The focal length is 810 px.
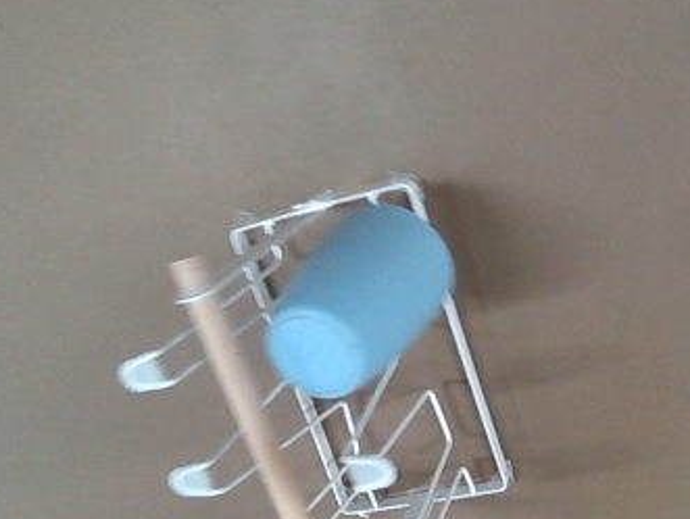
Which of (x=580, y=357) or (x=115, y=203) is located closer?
(x=580, y=357)

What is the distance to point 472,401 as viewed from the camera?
55.3 centimetres

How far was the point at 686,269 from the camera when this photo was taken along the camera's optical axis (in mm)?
479

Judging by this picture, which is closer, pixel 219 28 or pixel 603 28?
pixel 603 28

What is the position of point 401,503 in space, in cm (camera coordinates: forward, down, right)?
(58.9, 18.2, 4.1)

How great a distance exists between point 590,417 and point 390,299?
202 mm

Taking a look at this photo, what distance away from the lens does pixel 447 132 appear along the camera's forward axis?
507 millimetres

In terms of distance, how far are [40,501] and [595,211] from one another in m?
0.53

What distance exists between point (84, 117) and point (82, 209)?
65 millimetres

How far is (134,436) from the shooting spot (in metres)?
0.67

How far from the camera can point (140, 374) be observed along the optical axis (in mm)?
443

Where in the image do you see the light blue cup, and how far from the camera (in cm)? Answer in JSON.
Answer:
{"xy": [359, 301], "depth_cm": 39.8}

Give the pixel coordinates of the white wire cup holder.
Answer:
(280,478)

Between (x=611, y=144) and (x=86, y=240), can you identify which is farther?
(x=86, y=240)

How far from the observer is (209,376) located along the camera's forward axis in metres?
0.62

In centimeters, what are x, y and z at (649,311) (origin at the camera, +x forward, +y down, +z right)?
(49.4, 3.2, 19.3)

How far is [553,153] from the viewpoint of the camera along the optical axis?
1.601 feet

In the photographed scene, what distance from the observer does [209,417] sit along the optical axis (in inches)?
25.03

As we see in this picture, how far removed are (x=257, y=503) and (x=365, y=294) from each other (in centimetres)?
31.3
